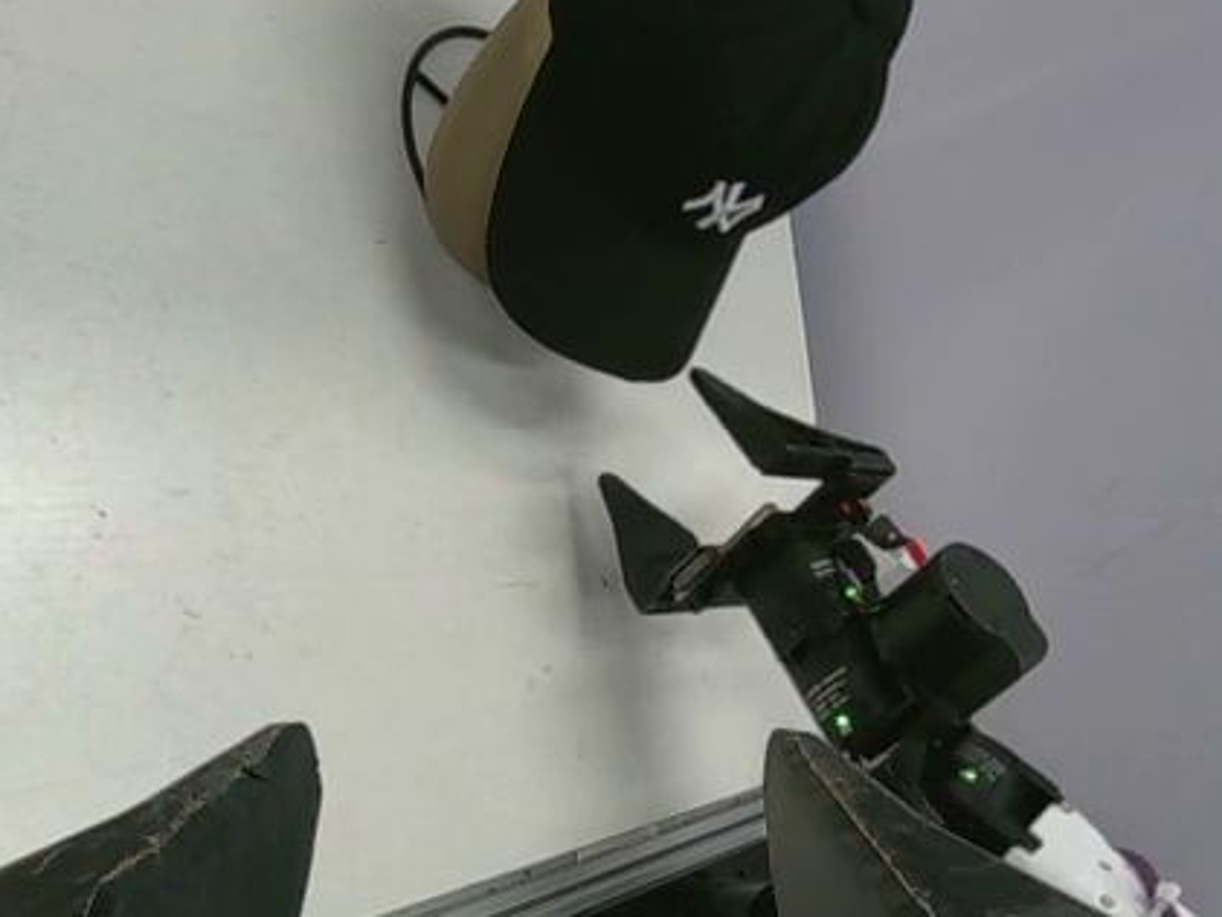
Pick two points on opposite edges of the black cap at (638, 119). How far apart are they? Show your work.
Real size ≈ 15.4 cm
Opposite edges: (526, 93), (845, 168)
Size in the image = √((845 − 526)² + (168 − 93)²) = 328 px
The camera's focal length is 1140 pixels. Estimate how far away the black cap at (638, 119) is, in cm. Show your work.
Depth = focal length × real size / size in the image = 1140 × 15.4 / 328 = 53.5 cm
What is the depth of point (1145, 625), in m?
0.80
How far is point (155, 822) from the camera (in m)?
0.11
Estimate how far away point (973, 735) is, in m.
0.58
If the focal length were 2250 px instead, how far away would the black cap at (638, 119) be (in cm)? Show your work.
Depth = focal length × real size / size in the image = 2250 × 15.4 / 328 = 105.6 cm
